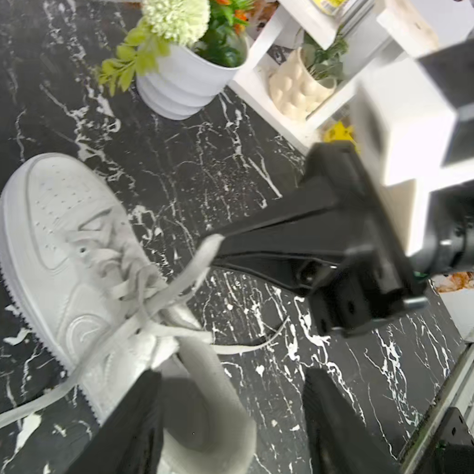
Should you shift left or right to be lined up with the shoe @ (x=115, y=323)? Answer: left
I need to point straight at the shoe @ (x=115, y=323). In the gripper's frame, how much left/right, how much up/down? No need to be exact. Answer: 8 cm to the left and 7 cm down
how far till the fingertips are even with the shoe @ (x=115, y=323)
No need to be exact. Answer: about 9 cm
